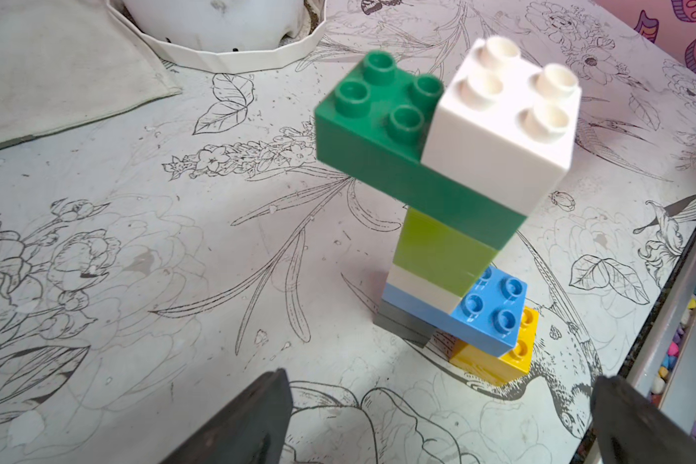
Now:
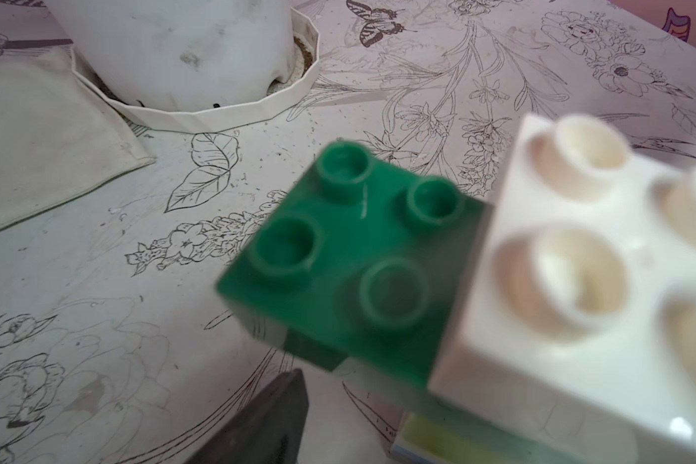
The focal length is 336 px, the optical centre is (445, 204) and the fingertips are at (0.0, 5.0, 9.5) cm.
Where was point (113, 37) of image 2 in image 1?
out of view
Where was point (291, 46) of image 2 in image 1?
[301, 6]
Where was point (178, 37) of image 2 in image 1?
out of view
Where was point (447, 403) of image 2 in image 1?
[429, 170]
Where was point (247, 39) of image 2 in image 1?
out of view
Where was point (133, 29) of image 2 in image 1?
out of view
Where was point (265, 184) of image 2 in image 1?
[278, 121]
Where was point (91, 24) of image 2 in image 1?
out of view
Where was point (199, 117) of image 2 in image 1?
[222, 58]
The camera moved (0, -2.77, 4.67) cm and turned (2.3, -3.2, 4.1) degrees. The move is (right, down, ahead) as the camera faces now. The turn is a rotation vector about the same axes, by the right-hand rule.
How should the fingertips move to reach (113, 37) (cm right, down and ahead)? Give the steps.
Same point in image 1: out of view, so can't triangulate
Depth by eye ≈ 18.3 cm
Right of the camera ≈ -18.1 cm
Down from the camera ≈ -8.5 cm
From the fingertips = (right, down, depth) − fingertips = (-18.1, -8.5, 18.3) − (0.0, 5.0, 9.5) = (-18.1, -13.5, 8.8) cm
Between the fingers? no
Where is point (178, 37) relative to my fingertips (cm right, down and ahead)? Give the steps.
Same point in image 1: out of view, so can't triangulate
Depth by eye ≈ 18.9 cm
Right of the camera ≈ -15.0 cm
Down from the camera ≈ -8.8 cm
From the fingertips = (right, down, depth) − fingertips = (-15.0, -8.8, 18.9) − (0.0, 5.0, 9.5) = (-15.0, -13.8, 9.4) cm
Between the fingers? no
